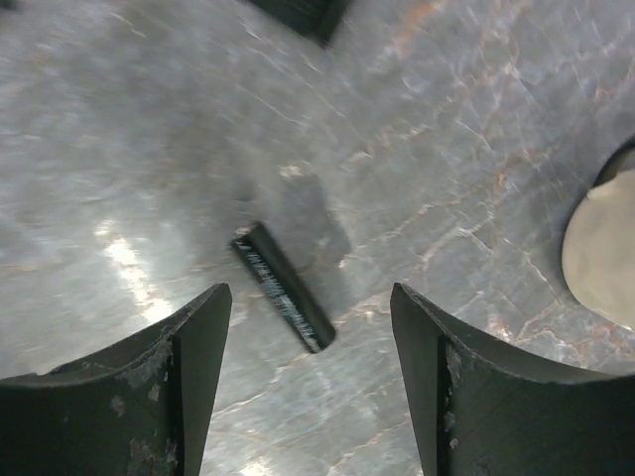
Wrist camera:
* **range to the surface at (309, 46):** 16.7 cm
